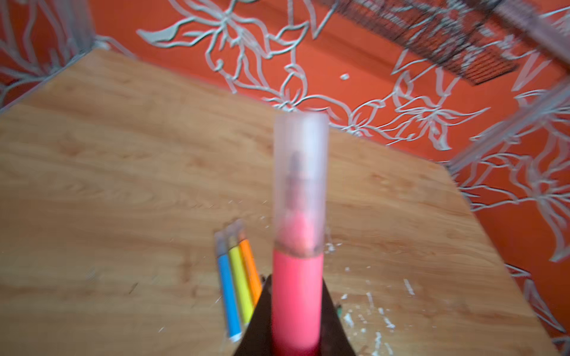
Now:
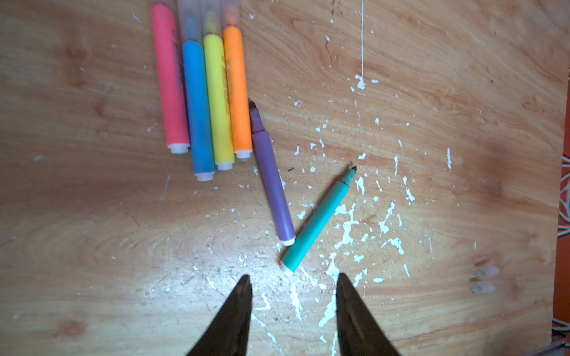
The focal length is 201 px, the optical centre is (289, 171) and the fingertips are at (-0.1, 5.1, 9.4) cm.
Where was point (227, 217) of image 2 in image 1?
out of view
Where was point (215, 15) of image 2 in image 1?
[234, 237]
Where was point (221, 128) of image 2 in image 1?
[246, 297]
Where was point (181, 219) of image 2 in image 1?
out of view
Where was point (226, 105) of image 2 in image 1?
[246, 283]
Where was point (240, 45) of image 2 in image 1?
[249, 247]
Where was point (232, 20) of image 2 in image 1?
[243, 236]
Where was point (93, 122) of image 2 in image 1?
[190, 301]
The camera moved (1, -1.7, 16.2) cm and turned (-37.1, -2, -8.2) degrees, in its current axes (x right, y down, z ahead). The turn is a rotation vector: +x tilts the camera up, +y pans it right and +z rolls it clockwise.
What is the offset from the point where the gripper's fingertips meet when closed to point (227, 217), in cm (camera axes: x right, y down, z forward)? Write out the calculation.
Match in image 1: out of view, so can't triangulate
Depth by eye ≈ 17.4 cm
Right of the camera ≈ -5.4 cm
Down from the camera ≈ 3.8 cm
Offset = (right, down, depth) - fingertips = (-5.4, 3.8, 17.4) - (-0.1, 5.1, 9.4) = (-5.3, -1.3, 8.0) cm
If I closed now, would that point be between the fingertips? no
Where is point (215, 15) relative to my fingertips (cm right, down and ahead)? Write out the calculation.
Match in image 1: (234, 237)
Lens distortion: small, but non-square pixels can throw off triangulation
Depth by eye ≈ 16.0 cm
Right of the camera ≈ -6.0 cm
Down from the camera ≈ -11.7 cm
Offset = (right, down, depth) - fingertips = (-6.0, -11.7, 16.0) - (-0.1, 5.1, 9.4) = (-5.9, -16.8, 6.6) cm
If I closed now, would that point be between the fingertips? no
